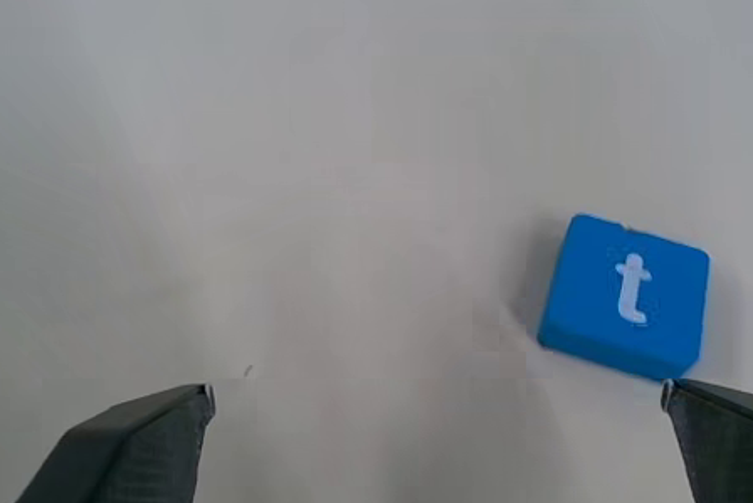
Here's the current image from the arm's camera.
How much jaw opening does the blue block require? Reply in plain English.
That'd be about 3.2 centimeters.
